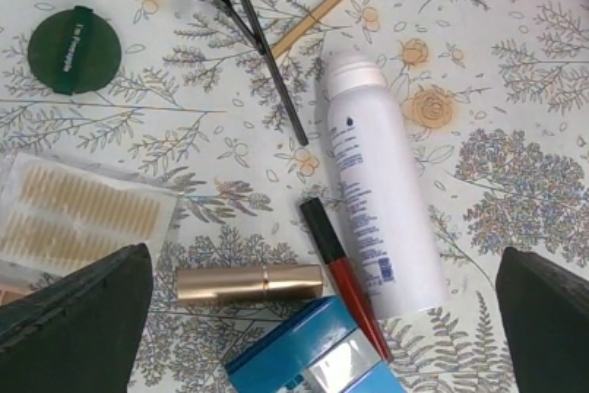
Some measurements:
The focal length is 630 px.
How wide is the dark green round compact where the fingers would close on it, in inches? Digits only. 2.0
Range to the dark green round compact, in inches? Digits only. 14.1
